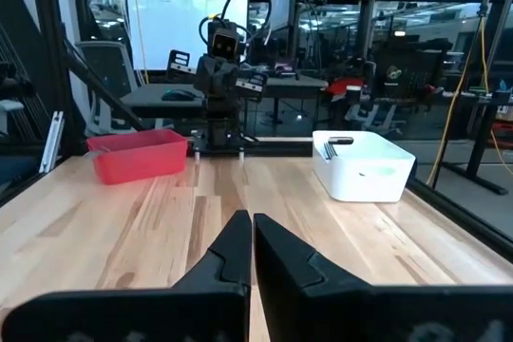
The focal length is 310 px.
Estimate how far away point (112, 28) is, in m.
3.205
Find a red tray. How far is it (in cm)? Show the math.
Location: (143, 155)
Opposite edges: (93, 162), (186, 150)
Apparent size = √((186 − 93)² + (162 − 150)²) = 94 px
Actual size ≈ 18.2 cm
Distance from the camera = focal length × actual size ÷ apparent size = 310 × 18.2 ÷ 94 = 60.0 cm
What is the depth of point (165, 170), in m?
0.643
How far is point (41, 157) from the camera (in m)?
0.723
